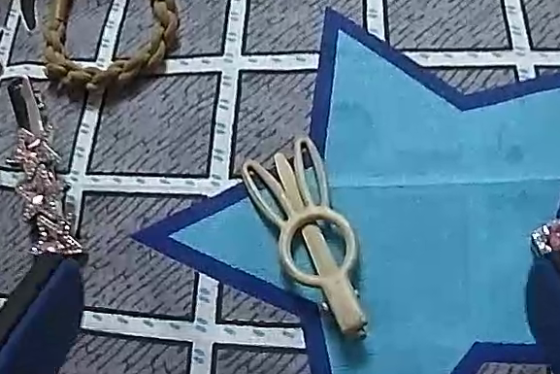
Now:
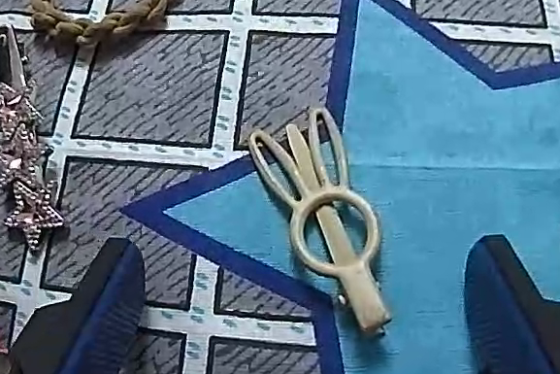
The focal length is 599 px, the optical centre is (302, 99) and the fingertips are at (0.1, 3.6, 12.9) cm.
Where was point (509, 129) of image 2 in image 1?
[477, 148]
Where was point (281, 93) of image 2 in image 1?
[269, 125]
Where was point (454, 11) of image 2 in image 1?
[425, 40]
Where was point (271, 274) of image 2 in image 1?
[265, 287]
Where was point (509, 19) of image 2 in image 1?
[476, 44]
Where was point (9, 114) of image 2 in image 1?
[30, 155]
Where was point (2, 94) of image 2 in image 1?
[22, 138]
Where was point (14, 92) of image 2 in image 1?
[33, 136]
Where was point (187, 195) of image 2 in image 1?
[189, 221]
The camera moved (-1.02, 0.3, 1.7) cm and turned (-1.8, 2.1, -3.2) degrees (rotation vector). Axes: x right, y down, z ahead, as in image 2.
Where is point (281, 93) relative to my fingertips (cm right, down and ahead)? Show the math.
Same point in image 1: (269, 125)
Lens distortion: small
Without the rotation = (269, 125) rotated by (1.8, -2.1, 3.2) degrees = (246, 104)
Parallax in x = 246 - 281 = -35 px
Pixels from centre = 246 - 302 = -56 px
Depth = (focal length * move right - pixels from centre * move ahead) / parallax = (599 * (-1.02) - (-56) * 1.7) / (-35) = (-610.98 - (-95.2)) / (-35) = -515.78 / (-35) = 14.7 cm
Right of the camera = (x - centre x) * depth / focal length = (281 - 302) * 14.7 / 599 = -0.5 cm
Down from the camera = (y - centre y) * depth / focal length = (93 - 99) * 14.7 / 599 = -0.1 cm
Offset = (right, down, depth) - fingertips = (-0.5, -0.1, 14.7) - (0.1, 3.6, 12.9) = (-0.6, -3.7, 1.8) cm
Between the fingers? no
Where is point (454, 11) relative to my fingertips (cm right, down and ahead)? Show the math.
Same point in image 1: (425, 40)
Lens distortion: small
Without the rotation = (425, 40) rotated by (1.8, -2.1, 3.2) degrees = (406, 28)
Parallax in x = 406 - 454 = -48 px
Pixels from centre = 406 - 302 = 104 px
Depth = (focal length * move right - pixels from centre * move ahead) / parallax = (599 * (-1.02) - 104 * 1.7) / (-48) = (-610.98 - 176.8) / (-48) = -787.78 / (-48) = 16.4 cm
Right of the camera: about 4.3 cm
Down from the camera: about -2.5 cm
Offset = (right, down, depth) - fingertips = (4.3, -2.5, 16.4) - (0.1, 3.6, 12.9) = (4.2, -6.1, 3.5) cm
Between the fingers? no
